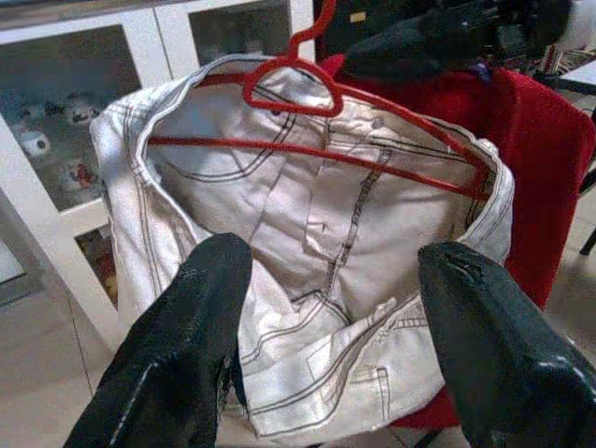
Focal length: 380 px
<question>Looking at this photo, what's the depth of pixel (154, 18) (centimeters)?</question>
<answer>70.8 cm.</answer>
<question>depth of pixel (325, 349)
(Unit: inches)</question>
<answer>14.0 in.</answer>
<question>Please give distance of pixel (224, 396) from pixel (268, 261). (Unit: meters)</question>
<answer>0.359 m.</answer>
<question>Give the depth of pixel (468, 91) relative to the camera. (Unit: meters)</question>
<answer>0.340 m.</answer>
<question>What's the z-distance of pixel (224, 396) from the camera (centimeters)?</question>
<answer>8.1 cm.</answer>
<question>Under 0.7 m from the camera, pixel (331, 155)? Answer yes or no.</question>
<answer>Yes.</answer>
